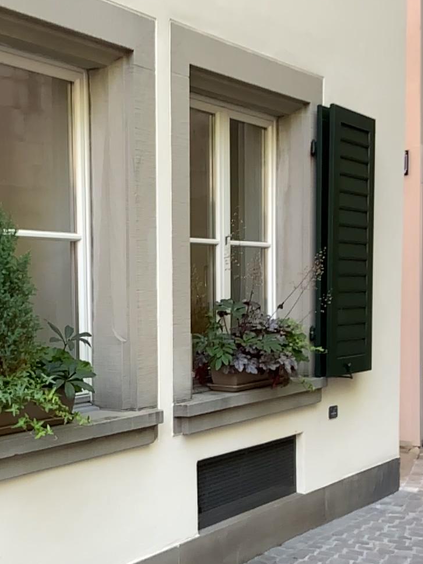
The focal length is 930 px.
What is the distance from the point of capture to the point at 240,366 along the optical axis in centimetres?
473

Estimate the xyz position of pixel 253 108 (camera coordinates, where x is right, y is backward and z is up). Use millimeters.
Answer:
(219, -5140, 920)

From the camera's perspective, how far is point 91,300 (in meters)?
4.03

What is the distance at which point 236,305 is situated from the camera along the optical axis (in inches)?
198

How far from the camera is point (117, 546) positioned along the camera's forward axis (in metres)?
3.89

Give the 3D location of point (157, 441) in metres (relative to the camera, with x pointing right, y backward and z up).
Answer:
(-0.24, -4.14, -0.71)

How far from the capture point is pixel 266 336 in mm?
5010

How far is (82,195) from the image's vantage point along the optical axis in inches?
158

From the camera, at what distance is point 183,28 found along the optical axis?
14.3 feet

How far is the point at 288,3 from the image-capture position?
516 centimetres

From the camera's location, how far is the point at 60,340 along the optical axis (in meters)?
3.78
